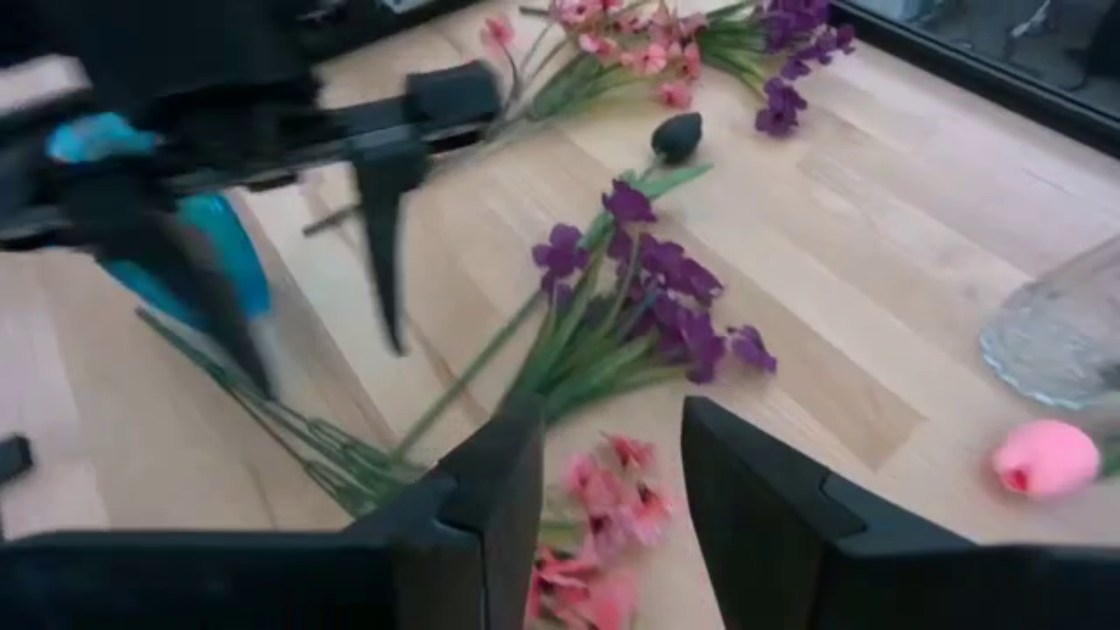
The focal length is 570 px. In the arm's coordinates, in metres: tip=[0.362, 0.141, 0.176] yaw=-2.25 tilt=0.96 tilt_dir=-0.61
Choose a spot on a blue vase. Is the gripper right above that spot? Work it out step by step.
Blue vase: at (98, 137)
Going straight down, the gripper lands at: (622, 583)
Offset right in the picture ≈ -0.198 m
Offset up in the picture ≈ 0.136 m
Picture right, in the arm's axes = (cos(yaw), sin(yaw)) = (cos(-2.25), sin(-2.25)) = (-0.628, -0.778)
Picture up, in the arm's axes = (-sin(yaw), cos(yaw)) = (0.778, -0.628)
Move = offset right × picture right + offset up × picture up = -0.198 × (-0.628, -0.778) + 0.136 × (0.778, -0.628) = (0.230, 0.069) m
Target = tip + move = (0.362, 0.141) + (0.230, 0.069) = (0.592, 0.210) m
Length of the move = √(0.230² + 0.069²) = 0.240 m
Lined up (within 0.02 m)? 0.240 ≥ 0.02, so no
